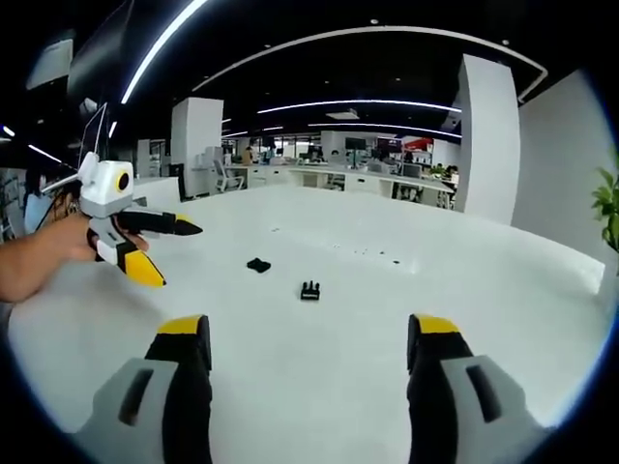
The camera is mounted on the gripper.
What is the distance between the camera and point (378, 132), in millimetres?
4824 millimetres
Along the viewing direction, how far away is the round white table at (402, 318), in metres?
0.178 metres
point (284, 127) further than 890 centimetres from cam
no
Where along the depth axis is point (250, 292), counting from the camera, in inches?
8.6 inches
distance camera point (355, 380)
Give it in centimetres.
11.8 centimetres
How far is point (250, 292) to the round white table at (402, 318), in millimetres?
169 millimetres
